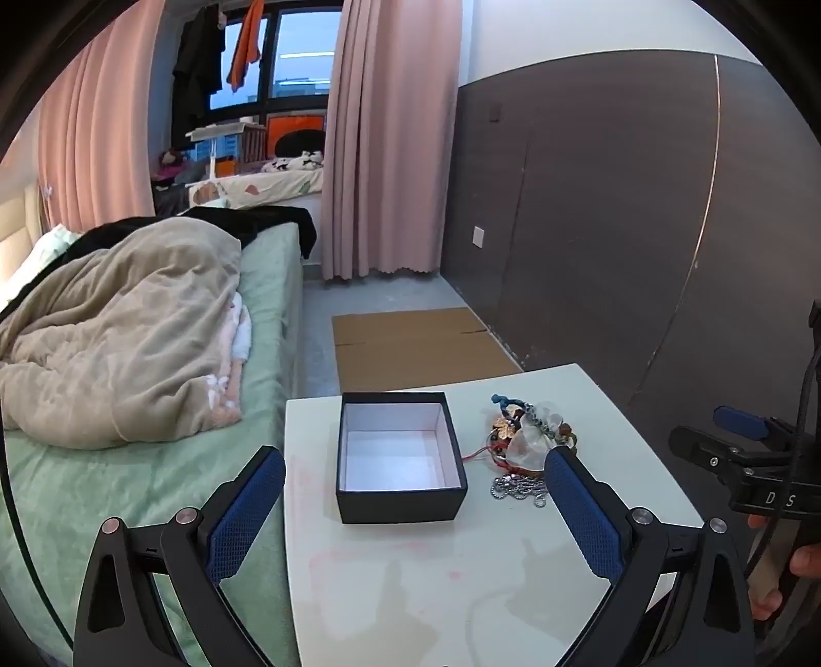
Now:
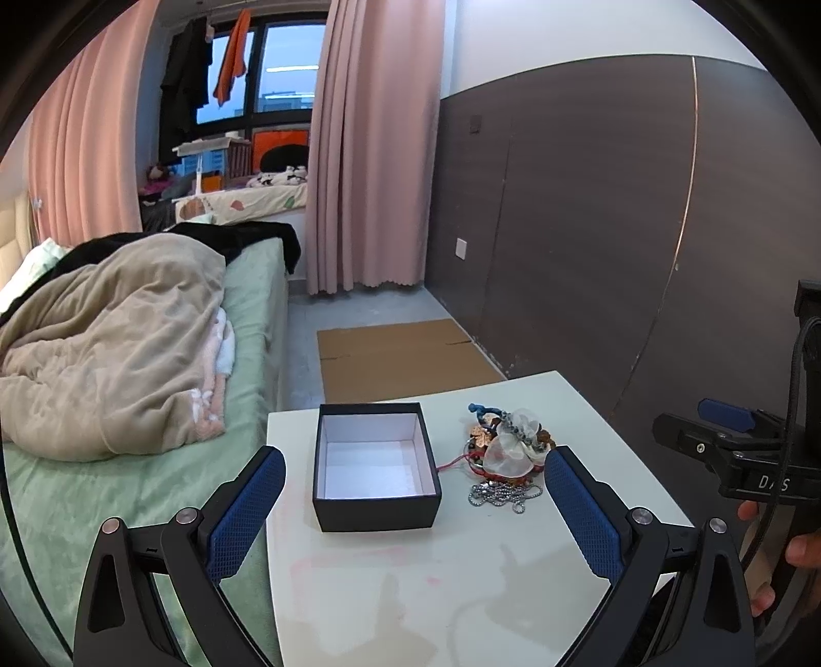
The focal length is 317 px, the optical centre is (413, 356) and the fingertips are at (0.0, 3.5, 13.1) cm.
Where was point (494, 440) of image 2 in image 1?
[518, 433]
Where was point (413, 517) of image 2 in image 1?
[436, 510]
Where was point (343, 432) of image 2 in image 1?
[365, 421]
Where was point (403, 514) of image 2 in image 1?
[425, 507]
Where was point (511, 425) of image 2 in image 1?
[535, 418]
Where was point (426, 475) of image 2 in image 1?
[449, 467]
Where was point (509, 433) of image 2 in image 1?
[533, 426]
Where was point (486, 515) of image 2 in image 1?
[507, 509]
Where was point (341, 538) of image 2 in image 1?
[362, 530]
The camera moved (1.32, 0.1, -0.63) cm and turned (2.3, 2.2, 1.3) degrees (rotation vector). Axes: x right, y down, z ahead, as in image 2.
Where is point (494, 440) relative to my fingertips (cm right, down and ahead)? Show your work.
Match in image 1: (518, 433)
Lens distortion: too large to triangulate
Depth by eye ≈ 30.0 cm
Right of the camera ≈ 8.1 cm
Down from the camera ≈ 8.4 cm
From the fingertips = (right, down, depth) - fingertips = (8.1, 8.4, 30.0) - (0.0, 3.5, 13.1) = (8.1, 4.9, 16.9) cm
Would closing now pinch that exact spot? no
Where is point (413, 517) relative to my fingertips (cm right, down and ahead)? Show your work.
Match in image 1: (436, 510)
Lens distortion: too large to triangulate
Depth by eye ≈ 23.6 cm
Right of the camera ≈ 0.1 cm
Down from the camera ≈ 13.2 cm
From the fingertips = (right, down, depth) - fingertips = (0.1, 13.2, 23.6) - (0.0, 3.5, 13.1) = (0.1, 9.7, 10.5) cm
Would closing now pinch that exact spot? no
